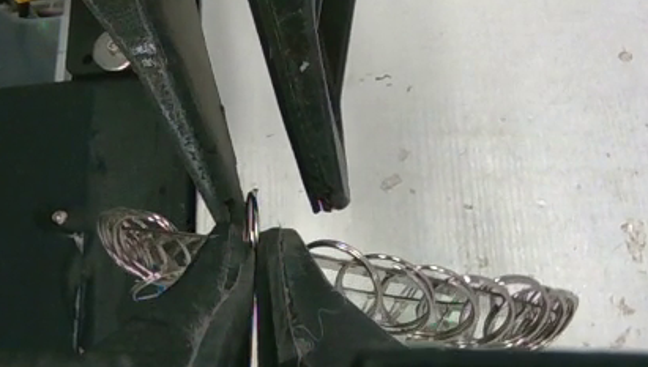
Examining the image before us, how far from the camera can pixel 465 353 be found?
3.6cm

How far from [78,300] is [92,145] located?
0.299ft

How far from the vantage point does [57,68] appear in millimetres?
418

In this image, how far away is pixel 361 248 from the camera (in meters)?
0.367

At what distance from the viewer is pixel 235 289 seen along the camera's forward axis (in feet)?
0.362

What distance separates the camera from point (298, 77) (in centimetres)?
13.6

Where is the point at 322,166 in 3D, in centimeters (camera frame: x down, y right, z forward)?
(-0.4, -0.1, 14.3)

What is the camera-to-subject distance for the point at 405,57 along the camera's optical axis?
39.6cm

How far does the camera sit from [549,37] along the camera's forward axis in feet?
1.280

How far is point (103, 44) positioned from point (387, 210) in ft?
0.657

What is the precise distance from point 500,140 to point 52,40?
11.08 inches

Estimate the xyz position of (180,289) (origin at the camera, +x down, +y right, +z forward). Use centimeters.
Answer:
(1.6, -2.2, 10.2)

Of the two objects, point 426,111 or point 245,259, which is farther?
point 426,111

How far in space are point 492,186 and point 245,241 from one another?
0.836ft

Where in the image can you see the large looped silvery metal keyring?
[440, 301]

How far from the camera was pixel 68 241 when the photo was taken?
0.382 metres

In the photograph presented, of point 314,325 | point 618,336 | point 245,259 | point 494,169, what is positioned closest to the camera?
point 314,325

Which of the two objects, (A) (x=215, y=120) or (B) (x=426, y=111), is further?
(B) (x=426, y=111)
